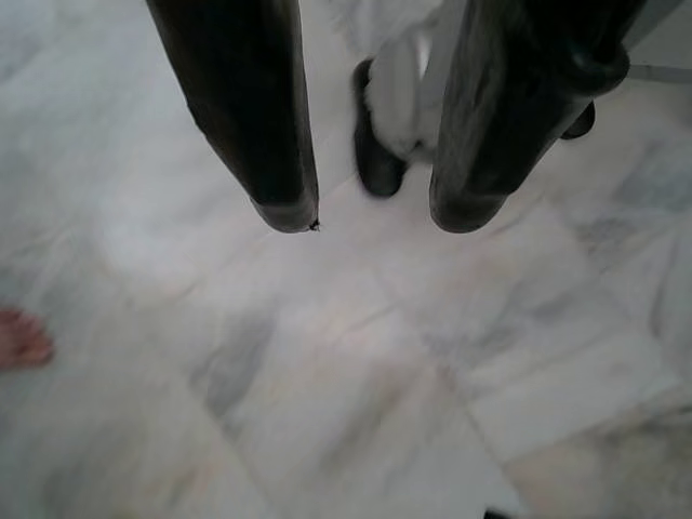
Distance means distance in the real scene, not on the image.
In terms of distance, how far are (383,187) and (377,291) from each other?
151 mm

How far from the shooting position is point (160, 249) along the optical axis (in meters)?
0.625

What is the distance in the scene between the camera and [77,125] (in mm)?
614

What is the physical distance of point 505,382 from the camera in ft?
2.136

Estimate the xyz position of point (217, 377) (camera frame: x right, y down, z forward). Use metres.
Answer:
(-0.187, 0.167, 0.633)

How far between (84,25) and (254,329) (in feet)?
1.619

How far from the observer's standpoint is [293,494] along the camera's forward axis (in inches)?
25.28

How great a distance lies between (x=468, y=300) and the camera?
0.644 meters

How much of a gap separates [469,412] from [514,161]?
642 mm

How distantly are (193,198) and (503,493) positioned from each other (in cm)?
64.9

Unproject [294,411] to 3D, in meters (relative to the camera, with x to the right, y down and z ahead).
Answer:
(-0.075, 0.219, 0.639)

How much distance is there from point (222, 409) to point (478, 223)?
24.35 inches

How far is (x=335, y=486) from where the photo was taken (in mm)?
645

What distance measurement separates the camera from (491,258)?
642 mm

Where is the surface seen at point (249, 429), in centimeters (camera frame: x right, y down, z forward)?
(-14.2, 24.6, 63.6)

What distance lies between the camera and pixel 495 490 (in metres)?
0.657

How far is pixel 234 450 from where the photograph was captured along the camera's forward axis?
2.088 ft

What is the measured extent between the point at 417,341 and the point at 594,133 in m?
0.411
